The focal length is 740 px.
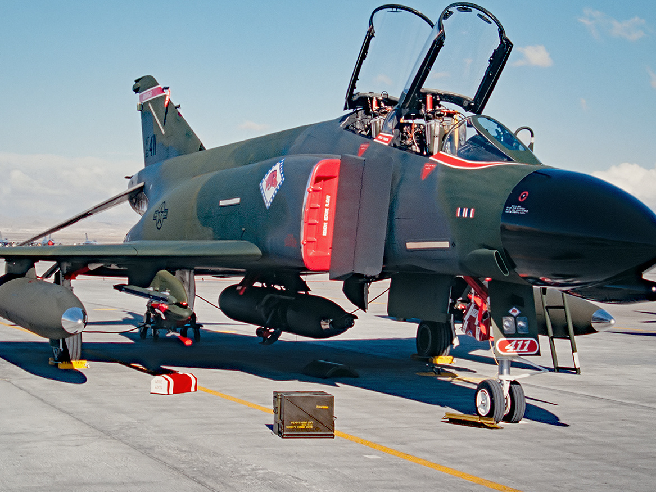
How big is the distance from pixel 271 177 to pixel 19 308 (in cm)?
393

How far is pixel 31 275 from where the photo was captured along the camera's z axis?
36.7 feet

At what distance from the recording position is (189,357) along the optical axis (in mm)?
13439

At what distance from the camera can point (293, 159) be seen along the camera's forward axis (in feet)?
34.5

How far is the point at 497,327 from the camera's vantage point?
8260 mm

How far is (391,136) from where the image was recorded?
976 centimetres

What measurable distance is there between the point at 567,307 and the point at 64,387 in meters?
7.78

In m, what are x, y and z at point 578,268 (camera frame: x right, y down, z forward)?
(2.44, 0.22, 7.28)

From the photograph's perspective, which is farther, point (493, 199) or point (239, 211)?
point (239, 211)

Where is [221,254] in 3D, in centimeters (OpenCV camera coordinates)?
(-152, 12, 1048)

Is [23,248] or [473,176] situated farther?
[23,248]

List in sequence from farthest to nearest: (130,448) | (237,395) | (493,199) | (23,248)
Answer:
(23,248) > (237,395) > (493,199) > (130,448)

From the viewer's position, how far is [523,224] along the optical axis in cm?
757

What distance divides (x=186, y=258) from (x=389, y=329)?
9.53 meters

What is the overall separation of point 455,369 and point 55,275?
6.82 metres

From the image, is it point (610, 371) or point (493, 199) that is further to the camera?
point (610, 371)

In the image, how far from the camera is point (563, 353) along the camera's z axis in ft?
49.2

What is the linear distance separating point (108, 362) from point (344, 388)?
4359 mm

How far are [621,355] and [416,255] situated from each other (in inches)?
306

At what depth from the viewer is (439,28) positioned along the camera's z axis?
30.6 feet

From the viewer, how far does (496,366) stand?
13.7 meters

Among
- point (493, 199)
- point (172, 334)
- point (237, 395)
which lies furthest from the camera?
point (172, 334)

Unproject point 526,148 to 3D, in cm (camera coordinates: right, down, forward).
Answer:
(235, -116, 881)
